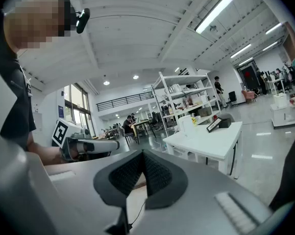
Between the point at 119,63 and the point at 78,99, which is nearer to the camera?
the point at 119,63

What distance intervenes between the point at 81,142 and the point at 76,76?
95.26 inches

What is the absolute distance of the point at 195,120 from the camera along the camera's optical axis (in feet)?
3.537

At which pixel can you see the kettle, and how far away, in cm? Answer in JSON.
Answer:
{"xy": [187, 125], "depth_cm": 77.3}

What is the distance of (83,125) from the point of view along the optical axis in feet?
13.125

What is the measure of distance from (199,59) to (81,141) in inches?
171.12

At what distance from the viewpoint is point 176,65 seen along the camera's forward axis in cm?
245.6

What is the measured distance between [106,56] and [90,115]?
5.480 meters

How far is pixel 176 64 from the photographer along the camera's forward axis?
2400mm

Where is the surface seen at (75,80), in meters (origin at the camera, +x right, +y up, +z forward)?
(-1.918, 0.950, 1.455)

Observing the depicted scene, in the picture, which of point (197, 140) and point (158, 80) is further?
point (158, 80)

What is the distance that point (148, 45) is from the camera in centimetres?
153.6

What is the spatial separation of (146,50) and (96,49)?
1.288 meters

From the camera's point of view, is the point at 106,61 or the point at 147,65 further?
the point at 147,65

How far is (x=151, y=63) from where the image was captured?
6.810 ft

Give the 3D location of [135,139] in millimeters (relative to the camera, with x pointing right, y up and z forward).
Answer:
(-468, -879, 2972)

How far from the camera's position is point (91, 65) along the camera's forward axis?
1.506 meters

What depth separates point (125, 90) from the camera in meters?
6.212
